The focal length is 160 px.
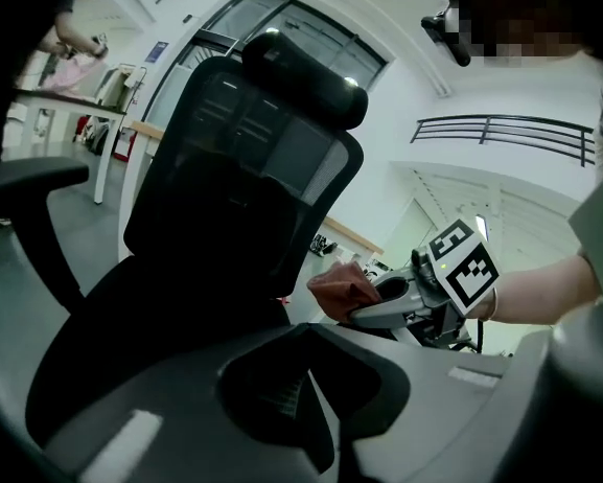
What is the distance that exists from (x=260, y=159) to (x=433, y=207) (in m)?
4.93

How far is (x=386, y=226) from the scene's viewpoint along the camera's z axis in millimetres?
3387

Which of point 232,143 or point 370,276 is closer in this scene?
point 232,143

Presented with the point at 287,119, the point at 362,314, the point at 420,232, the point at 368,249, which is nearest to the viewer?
the point at 362,314

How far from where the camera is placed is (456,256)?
11.5 cm

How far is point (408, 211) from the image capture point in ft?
11.41

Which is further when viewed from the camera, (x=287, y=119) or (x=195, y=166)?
(x=287, y=119)

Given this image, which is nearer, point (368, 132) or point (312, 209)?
point (312, 209)

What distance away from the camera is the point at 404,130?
2.56 m

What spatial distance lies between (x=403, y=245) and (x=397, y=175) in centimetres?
196.1

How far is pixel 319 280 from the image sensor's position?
23.0 cm

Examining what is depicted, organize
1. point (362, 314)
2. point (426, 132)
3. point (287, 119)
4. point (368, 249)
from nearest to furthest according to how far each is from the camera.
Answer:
point (362, 314) → point (287, 119) → point (368, 249) → point (426, 132)

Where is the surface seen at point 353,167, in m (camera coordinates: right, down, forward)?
(0.154, -0.222, 0.437)

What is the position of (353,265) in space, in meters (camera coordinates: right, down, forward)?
(0.074, 0.033, 0.217)

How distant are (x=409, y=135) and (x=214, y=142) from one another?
156.23 inches

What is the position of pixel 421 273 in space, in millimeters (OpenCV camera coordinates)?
(154, 40, 170)

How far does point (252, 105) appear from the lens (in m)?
0.30

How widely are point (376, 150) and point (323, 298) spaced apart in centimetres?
339.9

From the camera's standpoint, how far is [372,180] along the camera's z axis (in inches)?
113.78

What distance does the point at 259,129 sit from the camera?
0.33 metres

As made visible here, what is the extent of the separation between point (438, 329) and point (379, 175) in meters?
3.42

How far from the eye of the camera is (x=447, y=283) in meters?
0.12

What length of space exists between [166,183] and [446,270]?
1.580ft
